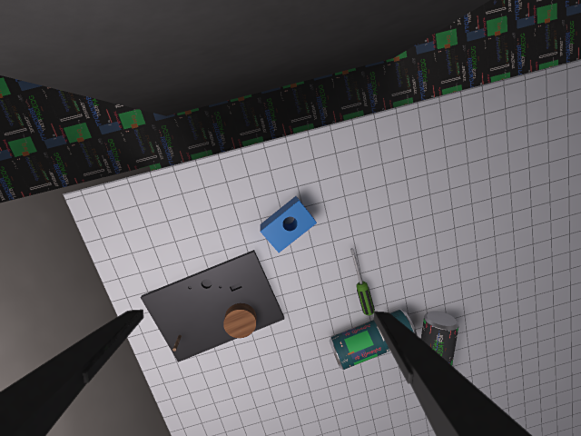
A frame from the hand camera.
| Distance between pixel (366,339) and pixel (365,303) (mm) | 54 |
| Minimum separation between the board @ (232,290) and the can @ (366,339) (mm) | 82 |
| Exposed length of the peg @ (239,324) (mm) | 20 |
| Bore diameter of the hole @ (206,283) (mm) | 16 |
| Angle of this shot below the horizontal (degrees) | 75 |
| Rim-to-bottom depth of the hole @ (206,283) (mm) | 7 |
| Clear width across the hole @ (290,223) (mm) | 21 |
